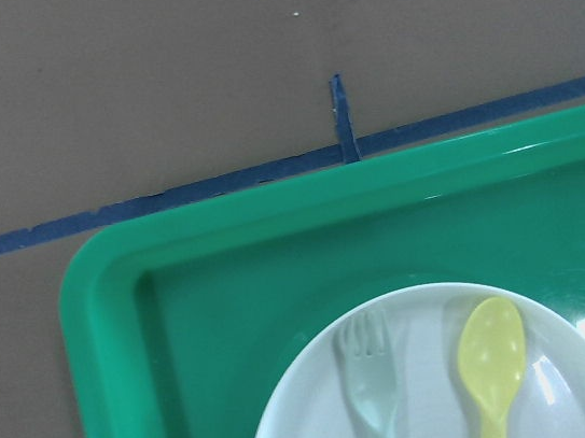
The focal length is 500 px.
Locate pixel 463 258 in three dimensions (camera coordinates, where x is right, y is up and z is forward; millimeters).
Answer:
(88, -21, 259)

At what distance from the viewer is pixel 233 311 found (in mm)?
254

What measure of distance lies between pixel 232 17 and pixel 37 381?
0.210 metres

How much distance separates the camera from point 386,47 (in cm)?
26.1

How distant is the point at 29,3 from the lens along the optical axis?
25.7 cm

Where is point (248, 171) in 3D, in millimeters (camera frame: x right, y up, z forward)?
(-23, 24, 258)

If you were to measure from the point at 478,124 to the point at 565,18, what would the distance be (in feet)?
0.245

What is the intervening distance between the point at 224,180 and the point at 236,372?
0.320ft

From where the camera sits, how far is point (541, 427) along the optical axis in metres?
0.250

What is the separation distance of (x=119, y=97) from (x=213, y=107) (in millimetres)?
49

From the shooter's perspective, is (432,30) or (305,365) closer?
(305,365)

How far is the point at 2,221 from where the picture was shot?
0.833 ft

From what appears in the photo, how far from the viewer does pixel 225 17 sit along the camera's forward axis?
25.9cm

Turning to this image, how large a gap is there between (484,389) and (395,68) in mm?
167

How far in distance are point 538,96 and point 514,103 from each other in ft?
0.044

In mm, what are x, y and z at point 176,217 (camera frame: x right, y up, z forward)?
(-52, 1, 223)

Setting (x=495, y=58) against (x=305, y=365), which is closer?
(x=305, y=365)

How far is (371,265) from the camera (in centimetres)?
25.7

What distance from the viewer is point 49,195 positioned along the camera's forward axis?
25.5 centimetres

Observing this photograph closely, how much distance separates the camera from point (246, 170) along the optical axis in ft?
0.845
